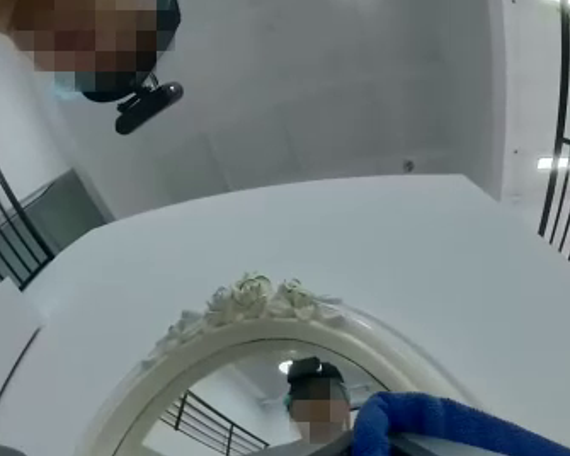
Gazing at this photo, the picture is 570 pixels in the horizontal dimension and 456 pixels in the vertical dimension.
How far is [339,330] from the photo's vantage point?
10.04 inches

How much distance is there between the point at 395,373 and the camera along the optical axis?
0.187 m

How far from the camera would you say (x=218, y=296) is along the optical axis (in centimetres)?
36.9

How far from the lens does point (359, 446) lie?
0.229ft

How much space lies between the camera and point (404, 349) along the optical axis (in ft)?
0.653

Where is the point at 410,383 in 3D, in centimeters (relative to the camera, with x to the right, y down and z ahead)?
(10.1, 13.0, 17.1)

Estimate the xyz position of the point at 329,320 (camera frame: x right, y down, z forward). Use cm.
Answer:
(4.5, 10.1, 27.0)

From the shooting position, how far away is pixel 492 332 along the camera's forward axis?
0.202 meters

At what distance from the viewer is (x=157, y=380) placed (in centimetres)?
32.5

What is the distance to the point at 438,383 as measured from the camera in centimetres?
15.8

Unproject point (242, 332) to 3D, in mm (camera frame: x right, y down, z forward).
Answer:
(-62, 135, 336)

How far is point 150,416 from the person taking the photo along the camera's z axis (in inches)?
12.44
